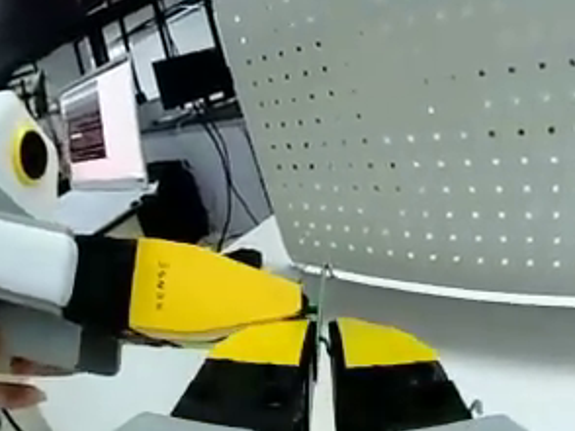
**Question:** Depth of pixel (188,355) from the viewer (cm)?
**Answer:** I'd say 45.4 cm.

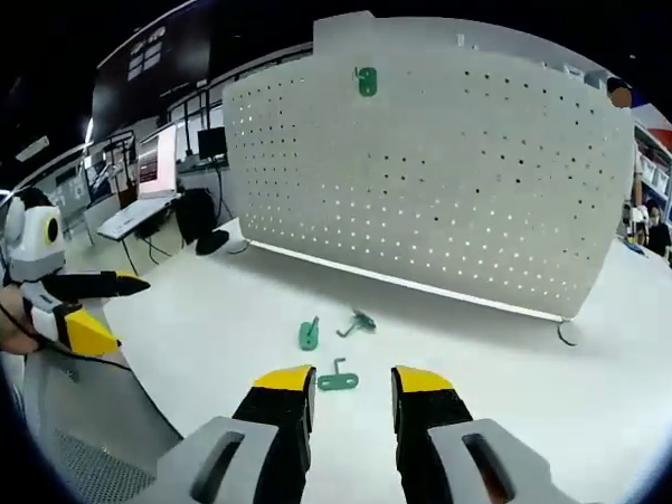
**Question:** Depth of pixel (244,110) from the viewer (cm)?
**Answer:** I'd say 36.9 cm.

